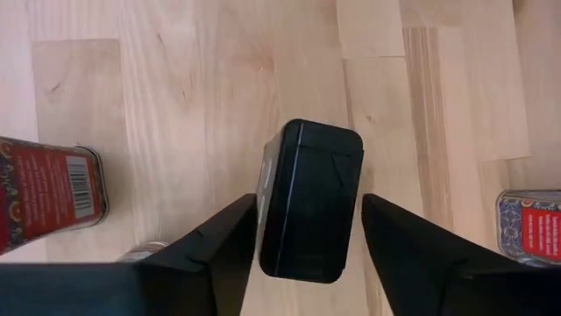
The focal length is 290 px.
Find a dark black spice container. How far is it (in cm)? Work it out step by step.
Position in the image: (312, 157)
Endpoints: (293, 278), (318, 123)
Size in pixels = √((318 − 293)² + (278 − 123)²) = 157 px
Actual size ≈ 5.6 cm
Distance from the camera = focal length × actual size ÷ size in pixels = 290 × 5.6 ÷ 157 = 10.3 cm
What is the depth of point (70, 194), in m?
0.13
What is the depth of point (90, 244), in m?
0.16
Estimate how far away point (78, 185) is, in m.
0.14
